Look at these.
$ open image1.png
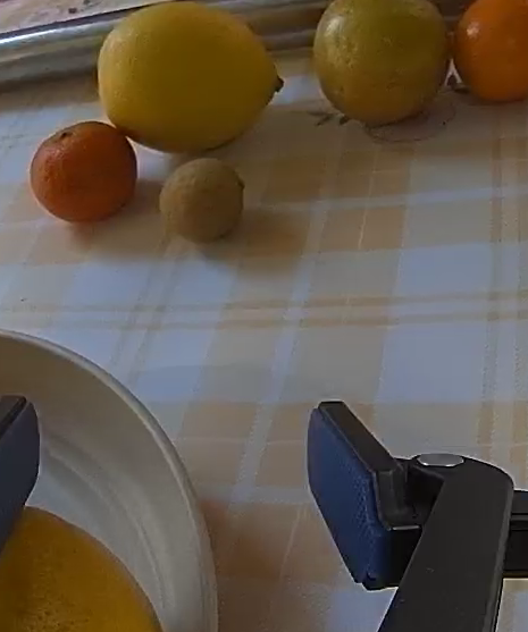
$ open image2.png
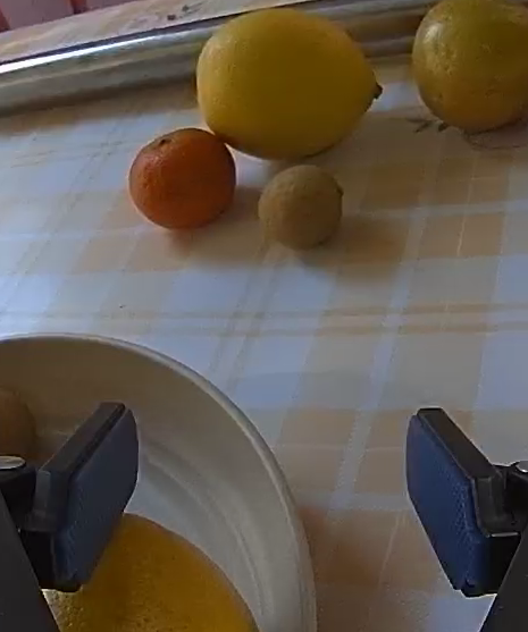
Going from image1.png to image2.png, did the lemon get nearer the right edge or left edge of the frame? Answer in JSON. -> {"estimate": "right edge"}
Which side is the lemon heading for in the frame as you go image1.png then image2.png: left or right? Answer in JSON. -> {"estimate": "right"}
